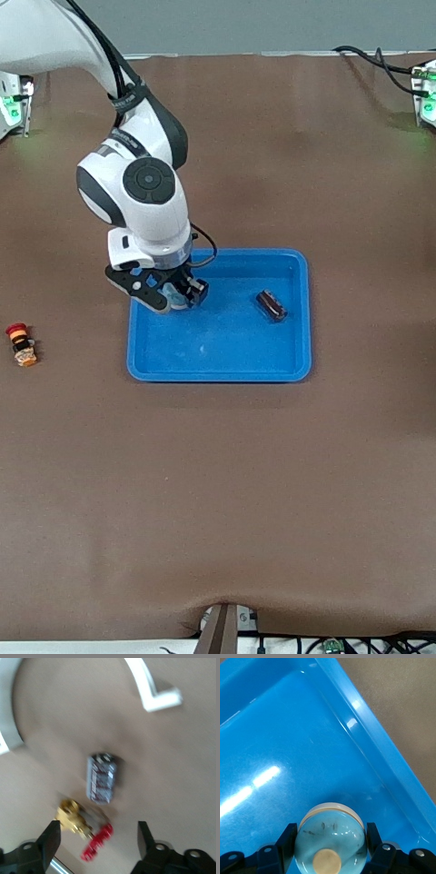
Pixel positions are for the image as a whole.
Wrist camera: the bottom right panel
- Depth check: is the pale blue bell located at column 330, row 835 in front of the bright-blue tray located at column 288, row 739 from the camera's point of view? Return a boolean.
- True
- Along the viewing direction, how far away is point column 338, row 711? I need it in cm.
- It's roughly 16.9 centimeters from the lens.
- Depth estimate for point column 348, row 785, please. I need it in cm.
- 17.7 centimeters.
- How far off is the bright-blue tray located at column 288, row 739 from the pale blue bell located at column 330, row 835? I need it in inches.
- approx 4.2 inches
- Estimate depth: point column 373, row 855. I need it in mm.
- Somewhere near 101 millimeters.
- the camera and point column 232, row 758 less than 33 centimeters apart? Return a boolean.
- True
